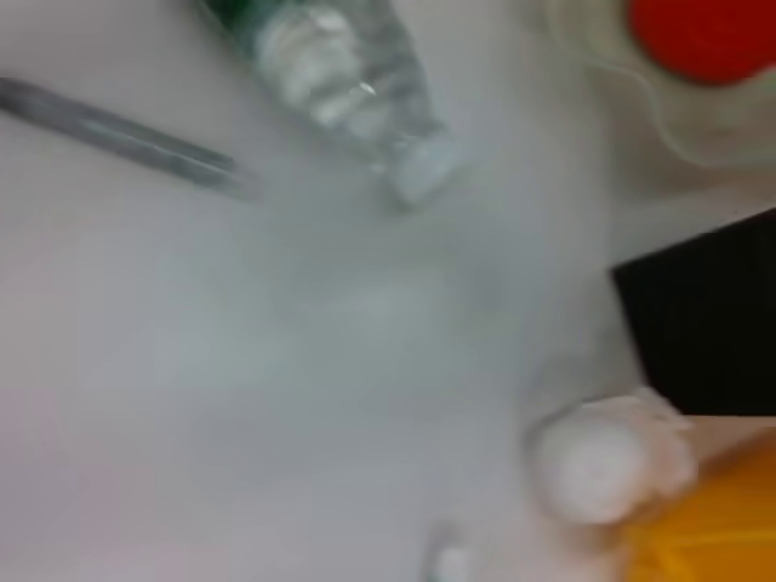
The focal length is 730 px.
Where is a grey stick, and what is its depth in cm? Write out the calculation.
Position in the image: (123, 132)
Endpoints: (120, 155), (133, 121)
Size in pixels = √((133 - 120)² + (155 - 121)²) = 36 px
True size ≈ 1.5 cm
Distance from the camera = focal length · true size / size in pixels = 730 · 1.5 / 36 = 30.4 cm
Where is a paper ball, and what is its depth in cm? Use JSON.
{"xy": [606, 454], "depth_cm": 32.3}
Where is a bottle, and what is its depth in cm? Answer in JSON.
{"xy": [352, 73], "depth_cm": 27.6}
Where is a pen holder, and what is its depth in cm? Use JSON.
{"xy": [711, 317], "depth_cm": 28.0}
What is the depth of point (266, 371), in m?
0.297
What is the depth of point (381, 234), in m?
0.317
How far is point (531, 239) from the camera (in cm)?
33.2
